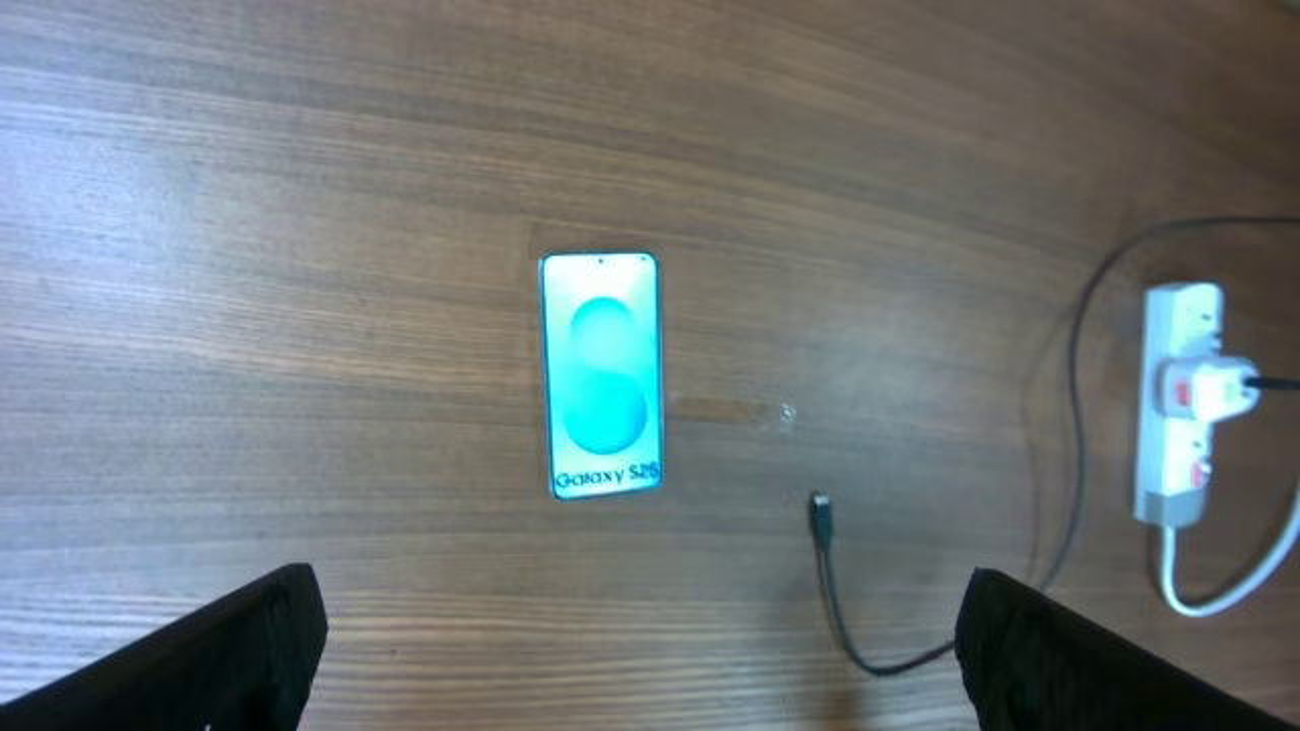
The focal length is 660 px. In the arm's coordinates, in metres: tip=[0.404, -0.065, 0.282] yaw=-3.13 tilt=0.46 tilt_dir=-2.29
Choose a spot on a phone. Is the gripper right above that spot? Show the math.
Phone: at (602, 348)
Spot straight below the gripper: (484, 366)
Error right in the image ≈ 0.067 m
Error up in the image ≈ 0.010 m
Image right, in the arm's axes = (cos(yaw), sin(yaw)) = (cos(-3.13), sin(-3.13)) = (-1.000, -0.012)
Image up, in the arm's axes = (-sin(yaw), cos(yaw)) = (0.012, -1.000)
Move = error right * image right + error up * image up = 0.067 * (-1.000, -0.012) + 0.010 * (0.012, -1.000) = (-0.067, -0.011) m
New position = tip + move = (0.404, -0.065) + (-0.067, -0.011) = (0.337, -0.076) m
Distance to move = sqrt((-0.067)^2 + (-0.011)^2) = 0.068 m
Lined up (within 0.02 m)? 0.068 >= 0.02, so no
